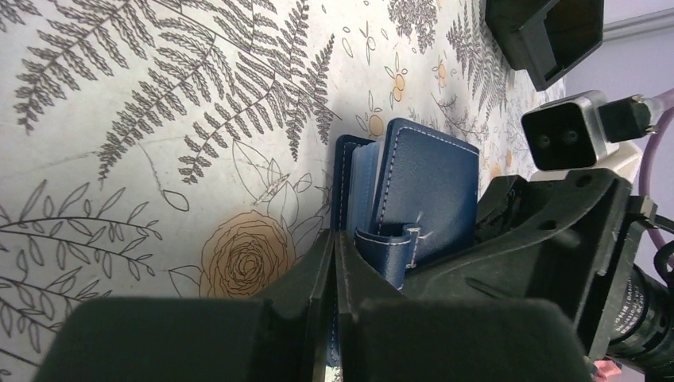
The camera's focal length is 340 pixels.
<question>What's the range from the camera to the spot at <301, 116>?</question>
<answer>Somewhere near 139 millimetres.</answer>
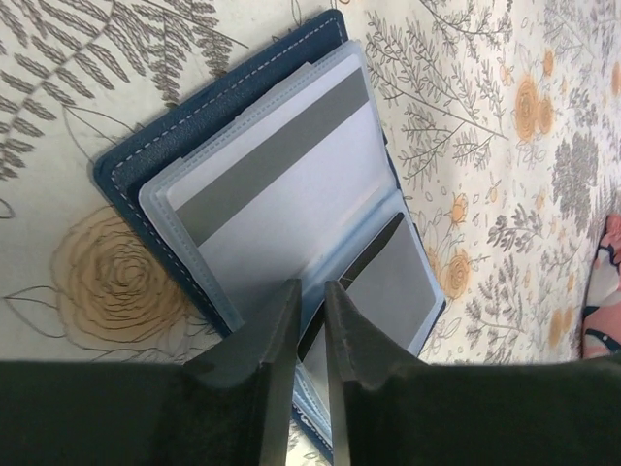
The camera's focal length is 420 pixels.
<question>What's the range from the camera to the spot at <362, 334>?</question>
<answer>Somewhere near 94 millimetres.</answer>
